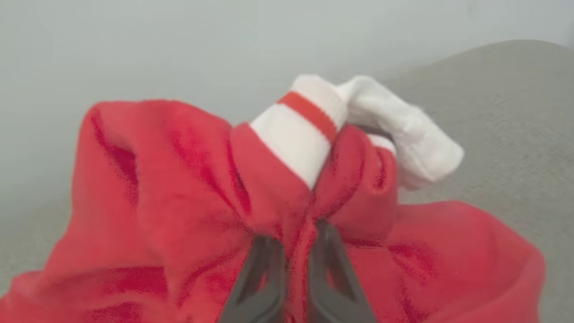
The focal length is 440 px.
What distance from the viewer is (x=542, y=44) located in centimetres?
60.3

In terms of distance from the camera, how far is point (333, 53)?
0.630 meters

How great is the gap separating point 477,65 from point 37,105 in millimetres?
503

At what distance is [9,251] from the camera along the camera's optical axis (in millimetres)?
315

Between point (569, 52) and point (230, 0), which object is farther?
point (569, 52)

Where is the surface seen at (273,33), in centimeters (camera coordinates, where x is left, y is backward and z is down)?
(1.7, -56.4, -15.9)

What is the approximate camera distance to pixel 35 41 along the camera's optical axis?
43.8 cm

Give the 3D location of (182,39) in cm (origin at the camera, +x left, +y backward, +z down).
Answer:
(11.6, -51.1, -13.6)

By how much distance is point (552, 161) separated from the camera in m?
0.376

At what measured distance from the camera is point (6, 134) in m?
0.466

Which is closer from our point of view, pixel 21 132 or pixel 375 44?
pixel 21 132

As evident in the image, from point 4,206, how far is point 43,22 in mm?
211

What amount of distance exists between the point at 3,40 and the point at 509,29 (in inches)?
30.92

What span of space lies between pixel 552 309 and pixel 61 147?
0.496 meters

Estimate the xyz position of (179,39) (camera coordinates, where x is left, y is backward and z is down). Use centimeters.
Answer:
(12.0, -50.9, -13.5)

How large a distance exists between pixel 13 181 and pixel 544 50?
2.237ft

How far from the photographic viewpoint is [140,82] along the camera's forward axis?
0.511m

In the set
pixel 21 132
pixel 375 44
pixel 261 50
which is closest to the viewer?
pixel 21 132

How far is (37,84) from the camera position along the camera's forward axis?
0.458m

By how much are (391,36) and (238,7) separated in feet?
0.838

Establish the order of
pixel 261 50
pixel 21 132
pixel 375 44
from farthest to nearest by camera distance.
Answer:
pixel 375 44, pixel 261 50, pixel 21 132

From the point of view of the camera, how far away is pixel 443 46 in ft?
2.415

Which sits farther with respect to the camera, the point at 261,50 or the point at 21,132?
the point at 261,50
